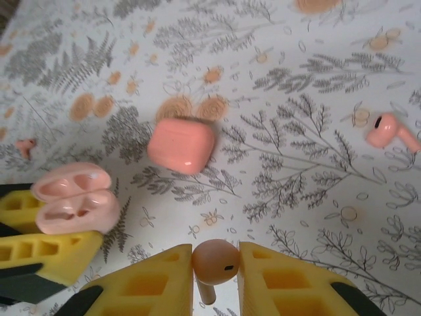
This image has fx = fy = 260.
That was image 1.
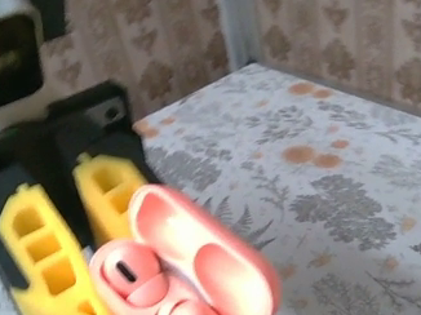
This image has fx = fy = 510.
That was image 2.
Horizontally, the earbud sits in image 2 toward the left.
